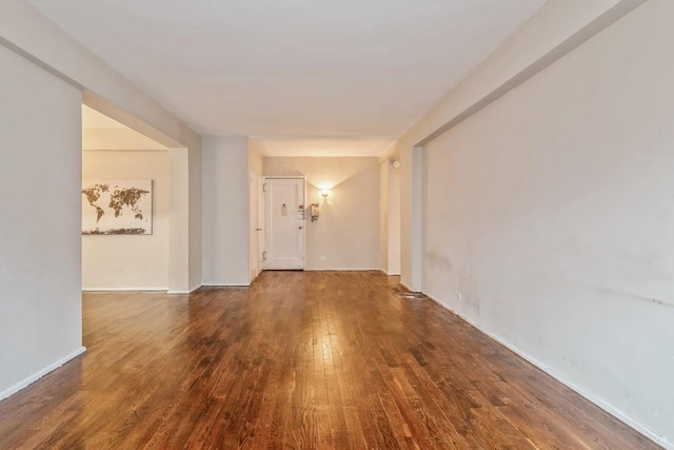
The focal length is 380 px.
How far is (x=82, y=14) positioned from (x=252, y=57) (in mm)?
1288

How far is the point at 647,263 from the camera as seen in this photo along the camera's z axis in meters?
2.08

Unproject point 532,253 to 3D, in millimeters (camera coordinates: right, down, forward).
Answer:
(1592, 232, 3125)

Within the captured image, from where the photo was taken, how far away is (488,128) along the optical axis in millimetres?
3930

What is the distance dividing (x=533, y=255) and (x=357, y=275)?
524 cm

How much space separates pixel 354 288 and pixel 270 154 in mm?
3732

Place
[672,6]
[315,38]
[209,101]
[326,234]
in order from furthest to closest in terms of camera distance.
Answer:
1. [326,234]
2. [209,101]
3. [315,38]
4. [672,6]

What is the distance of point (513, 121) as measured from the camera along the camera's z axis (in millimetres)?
3426

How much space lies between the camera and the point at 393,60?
11.7 feet

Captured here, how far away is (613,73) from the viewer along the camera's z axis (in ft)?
7.57

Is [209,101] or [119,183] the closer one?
[209,101]

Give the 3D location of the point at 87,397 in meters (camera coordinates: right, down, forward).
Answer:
(-1.63, 1.13, 2.51)

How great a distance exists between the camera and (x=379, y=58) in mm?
3523

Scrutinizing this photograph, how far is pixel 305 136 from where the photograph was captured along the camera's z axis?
21.6 ft

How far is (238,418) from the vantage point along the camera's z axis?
7.35 feet

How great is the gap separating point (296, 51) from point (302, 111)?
5.76 feet

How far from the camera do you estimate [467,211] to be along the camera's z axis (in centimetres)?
439

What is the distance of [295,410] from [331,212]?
672 cm

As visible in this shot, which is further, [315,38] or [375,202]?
[375,202]

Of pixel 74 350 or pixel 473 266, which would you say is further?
pixel 473 266

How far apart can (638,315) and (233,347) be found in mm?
3023

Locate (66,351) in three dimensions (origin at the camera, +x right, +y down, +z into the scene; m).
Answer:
(-2.25, 1.05, 3.19)

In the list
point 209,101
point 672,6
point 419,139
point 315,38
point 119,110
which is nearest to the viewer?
point 672,6
